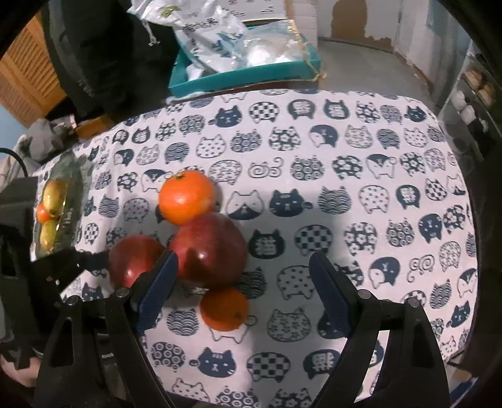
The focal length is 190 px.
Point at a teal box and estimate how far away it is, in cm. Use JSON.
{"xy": [244, 76], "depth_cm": 35.2}
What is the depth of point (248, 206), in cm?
22.4
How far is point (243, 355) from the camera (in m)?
0.15
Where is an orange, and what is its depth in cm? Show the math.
Position in the image: (186, 195)
Edge pixels: (159, 209), (213, 183)
Span in the image = √((213 − 159)² + (209 − 183)²) = 60 px
Actual span ≈ 6.3 cm
Distance = focal length × actual span ÷ span in the image = 190 × 6.3 ÷ 60 = 19.9 cm
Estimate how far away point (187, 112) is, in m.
0.27
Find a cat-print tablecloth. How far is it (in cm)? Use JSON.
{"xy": [344, 188], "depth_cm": 20.6}
